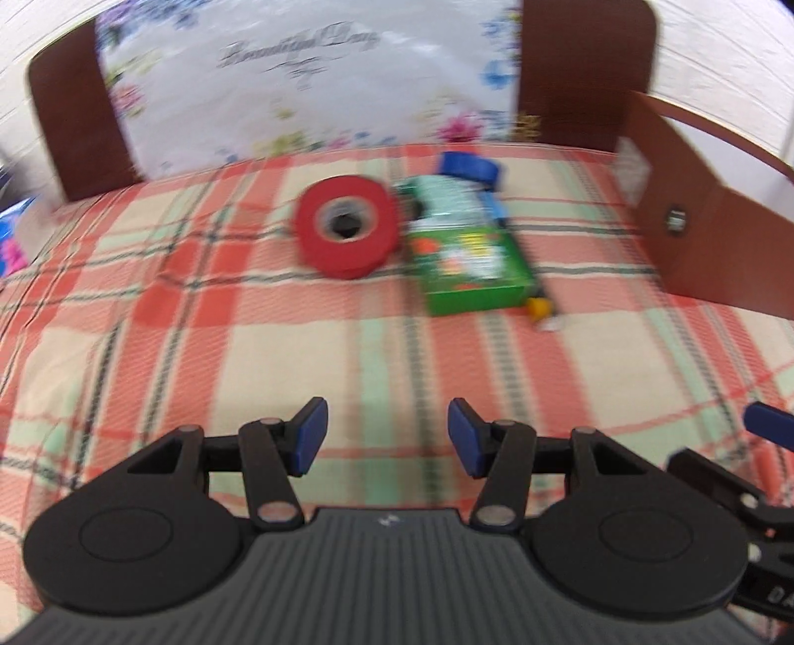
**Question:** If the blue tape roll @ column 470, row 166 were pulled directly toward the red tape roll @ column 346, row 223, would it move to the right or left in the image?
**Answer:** Left

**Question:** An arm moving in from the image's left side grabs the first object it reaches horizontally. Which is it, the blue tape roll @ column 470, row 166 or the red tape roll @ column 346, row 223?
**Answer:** The red tape roll

